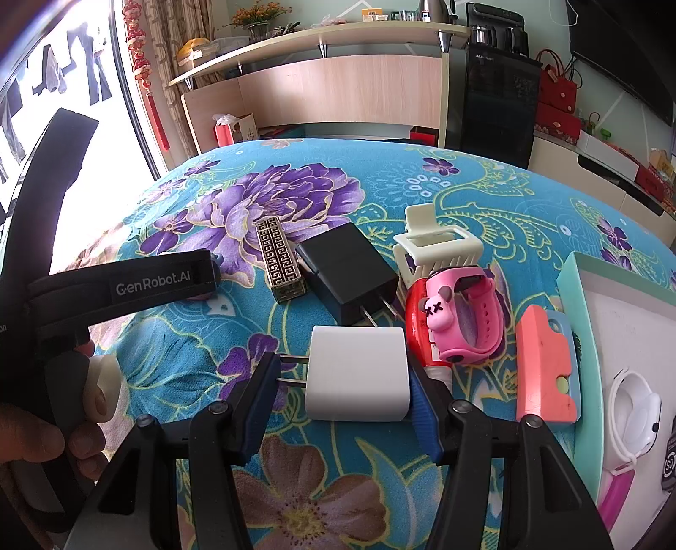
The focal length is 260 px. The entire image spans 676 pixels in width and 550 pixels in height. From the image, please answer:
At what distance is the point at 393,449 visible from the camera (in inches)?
3.88

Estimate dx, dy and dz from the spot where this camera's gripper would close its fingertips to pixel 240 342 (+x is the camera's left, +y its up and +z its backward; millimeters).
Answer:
(57, 7, -12)

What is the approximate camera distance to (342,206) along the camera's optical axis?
0.223 meters

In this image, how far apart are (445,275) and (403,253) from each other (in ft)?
0.178

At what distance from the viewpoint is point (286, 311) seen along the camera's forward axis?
15.5 centimetres

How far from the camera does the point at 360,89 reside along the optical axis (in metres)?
1.034

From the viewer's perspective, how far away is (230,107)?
1.167 meters

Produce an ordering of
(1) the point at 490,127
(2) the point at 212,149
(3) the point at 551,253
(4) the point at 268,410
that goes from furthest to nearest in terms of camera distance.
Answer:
(2) the point at 212,149, (1) the point at 490,127, (3) the point at 551,253, (4) the point at 268,410

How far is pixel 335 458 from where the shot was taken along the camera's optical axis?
9.8cm

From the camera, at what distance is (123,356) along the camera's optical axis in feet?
0.444

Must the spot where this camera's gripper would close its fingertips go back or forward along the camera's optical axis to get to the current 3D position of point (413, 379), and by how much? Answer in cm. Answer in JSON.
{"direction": "back", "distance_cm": 3.4}

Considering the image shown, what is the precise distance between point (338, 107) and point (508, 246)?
1.379 metres

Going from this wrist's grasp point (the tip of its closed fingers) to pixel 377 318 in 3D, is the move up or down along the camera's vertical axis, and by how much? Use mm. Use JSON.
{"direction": "up", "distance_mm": 21}

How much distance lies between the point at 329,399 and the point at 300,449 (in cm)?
3.3

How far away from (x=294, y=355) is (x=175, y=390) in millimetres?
75

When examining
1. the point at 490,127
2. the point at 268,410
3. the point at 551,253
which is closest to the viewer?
the point at 268,410

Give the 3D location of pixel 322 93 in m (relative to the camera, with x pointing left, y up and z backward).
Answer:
(0.080, 1.072, -1.111)

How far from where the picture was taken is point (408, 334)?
127 mm

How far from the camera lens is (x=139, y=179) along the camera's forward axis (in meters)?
1.143

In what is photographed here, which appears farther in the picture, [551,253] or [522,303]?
[551,253]

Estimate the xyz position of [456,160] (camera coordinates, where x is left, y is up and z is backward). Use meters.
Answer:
(-0.148, 0.161, -0.266)

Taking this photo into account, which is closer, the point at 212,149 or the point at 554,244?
the point at 554,244

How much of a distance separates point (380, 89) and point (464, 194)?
3.965ft

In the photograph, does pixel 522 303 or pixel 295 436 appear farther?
pixel 522 303

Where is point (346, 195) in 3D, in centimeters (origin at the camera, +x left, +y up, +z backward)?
(-0.9, 9.1, -23.6)

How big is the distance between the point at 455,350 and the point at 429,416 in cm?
3.8

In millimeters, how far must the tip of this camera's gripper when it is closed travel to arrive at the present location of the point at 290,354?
26
